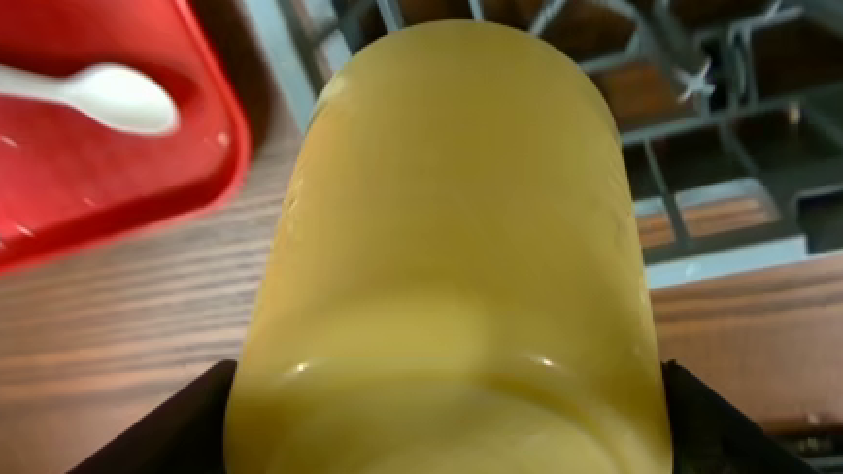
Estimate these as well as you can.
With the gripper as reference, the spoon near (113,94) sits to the left.
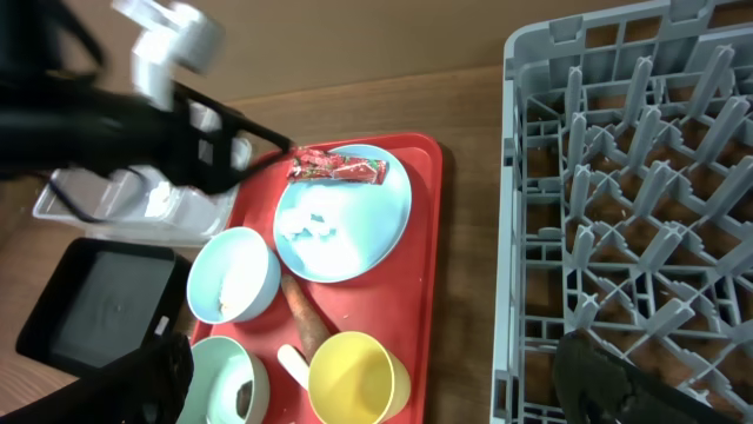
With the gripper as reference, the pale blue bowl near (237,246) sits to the left.
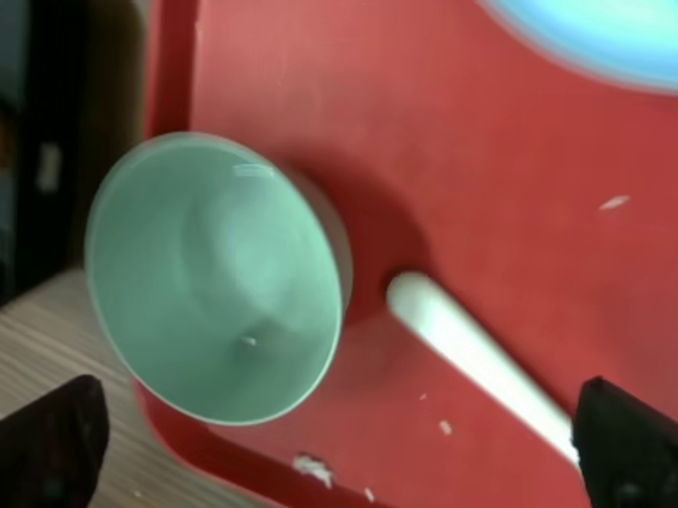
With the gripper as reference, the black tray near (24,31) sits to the left.
